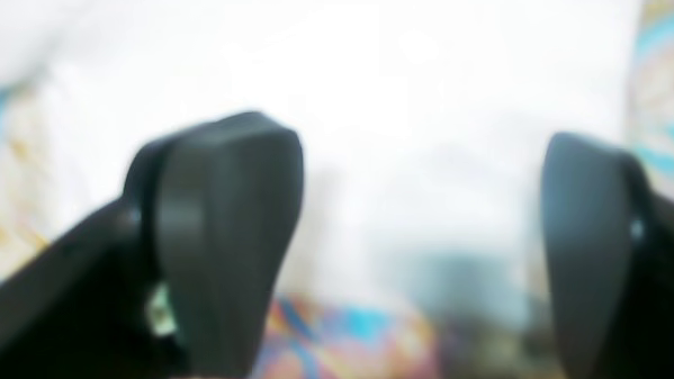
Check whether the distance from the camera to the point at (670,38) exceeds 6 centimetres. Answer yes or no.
yes

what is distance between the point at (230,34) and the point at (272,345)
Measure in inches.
approx. 3.5 inches

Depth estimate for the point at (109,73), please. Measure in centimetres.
approx. 19.7 centimetres

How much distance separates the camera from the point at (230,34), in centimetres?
approx. 17.7 centimetres

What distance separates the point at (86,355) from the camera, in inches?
approx. 3.0 inches

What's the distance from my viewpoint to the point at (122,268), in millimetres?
approx. 82 millimetres

